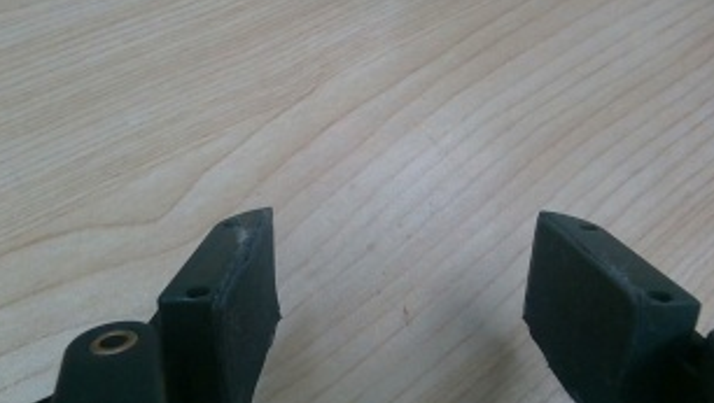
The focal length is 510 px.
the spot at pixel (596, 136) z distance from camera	0.145 m
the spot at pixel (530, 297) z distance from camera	0.105 m
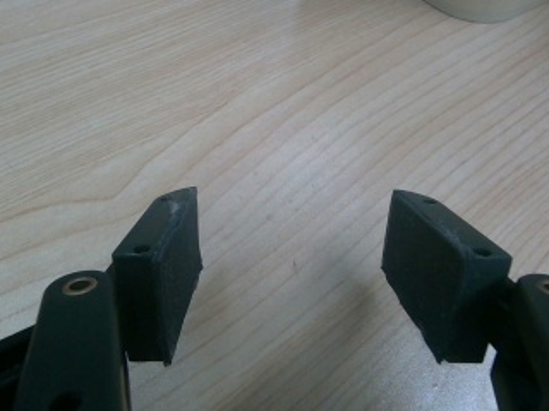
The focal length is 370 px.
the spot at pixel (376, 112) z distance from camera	0.153 m
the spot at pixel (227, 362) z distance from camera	0.105 m
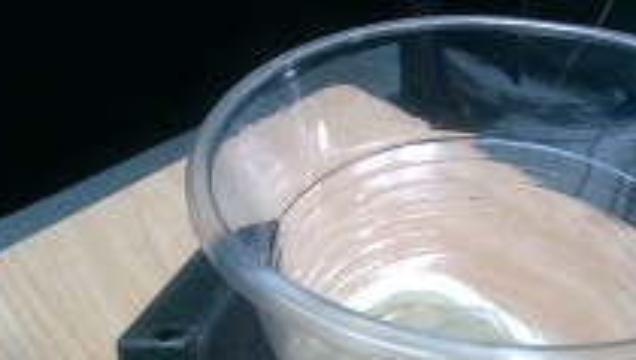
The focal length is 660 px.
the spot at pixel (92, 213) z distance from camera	0.594 m
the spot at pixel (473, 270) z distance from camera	0.158 m
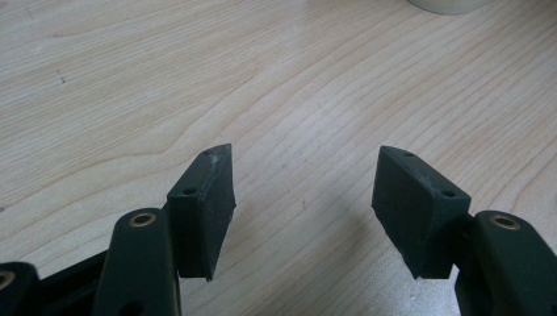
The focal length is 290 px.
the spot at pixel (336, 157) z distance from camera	0.129 m
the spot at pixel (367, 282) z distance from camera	0.104 m
